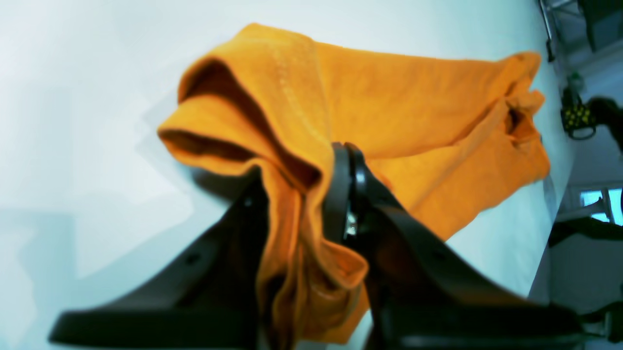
Is point column 512, row 222 more distant from the camera than 500 mm? Write 1 for yes and 0 for no. Answer: 0
Is point column 557, row 244 more distant from the camera than 2000 mm? Write 1 for yes and 0 for no. Answer: 0
Is point column 577, row 253 more distant from the camera than 1800 mm? Write 1 for yes and 0 for no. Answer: 0
Is point column 187, row 296 more distant from the camera than 90 mm? Write 1 for yes and 0 for no. Answer: 0
